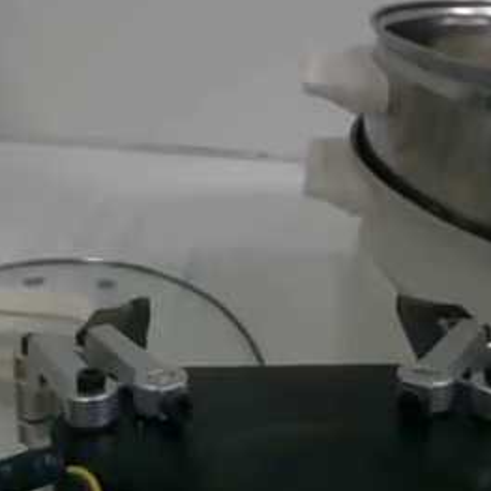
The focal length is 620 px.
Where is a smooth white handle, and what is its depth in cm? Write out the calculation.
Location: (343, 79)
Edge pixels: (302, 80), (386, 80)
Size in the image = 386 − 302 = 84 px
True size ≈ 4.4 cm
Depth = focal length × true size ÷ size in the image = 620 × 4.4 ÷ 84 = 32.5 cm
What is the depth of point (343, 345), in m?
0.425
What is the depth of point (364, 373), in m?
0.168
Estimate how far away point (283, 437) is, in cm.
14.2
